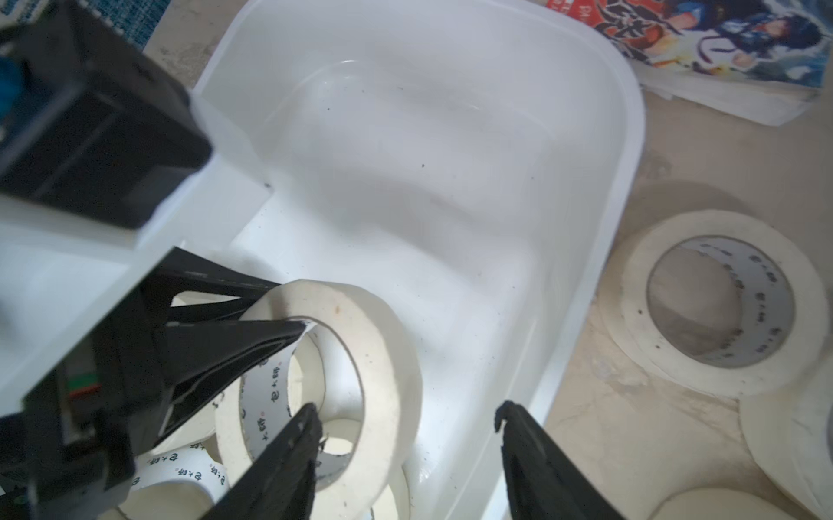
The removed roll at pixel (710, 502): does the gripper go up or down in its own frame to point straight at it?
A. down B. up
A

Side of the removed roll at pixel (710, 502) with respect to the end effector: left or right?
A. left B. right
B

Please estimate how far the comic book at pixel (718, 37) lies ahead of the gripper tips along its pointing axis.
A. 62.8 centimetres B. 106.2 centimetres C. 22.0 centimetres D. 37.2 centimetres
C

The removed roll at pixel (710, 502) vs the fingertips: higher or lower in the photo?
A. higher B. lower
B

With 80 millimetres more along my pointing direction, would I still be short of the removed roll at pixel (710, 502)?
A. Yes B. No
B

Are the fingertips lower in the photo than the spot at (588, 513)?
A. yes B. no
B

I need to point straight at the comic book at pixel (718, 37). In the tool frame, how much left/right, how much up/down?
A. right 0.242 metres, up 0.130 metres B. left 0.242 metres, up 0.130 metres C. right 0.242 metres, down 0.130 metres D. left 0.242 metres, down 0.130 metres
A

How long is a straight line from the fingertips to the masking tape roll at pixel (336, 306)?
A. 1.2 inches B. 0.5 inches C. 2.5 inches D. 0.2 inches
C

